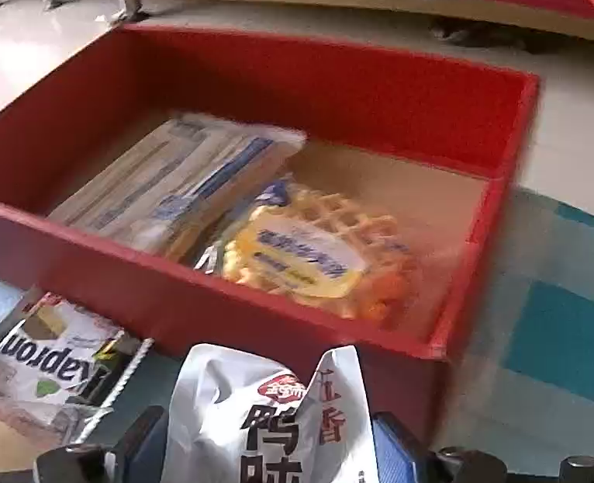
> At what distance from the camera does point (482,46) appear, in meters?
Approximately 0.953 meters.
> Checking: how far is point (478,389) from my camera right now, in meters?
Point (478,389) sits about 0.229 meters away.
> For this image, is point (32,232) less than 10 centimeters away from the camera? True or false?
false
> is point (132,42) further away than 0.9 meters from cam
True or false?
false
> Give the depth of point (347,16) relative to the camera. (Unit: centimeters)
It's 107.3 centimeters away.
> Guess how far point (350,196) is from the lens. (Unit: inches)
Approximately 12.6 inches.
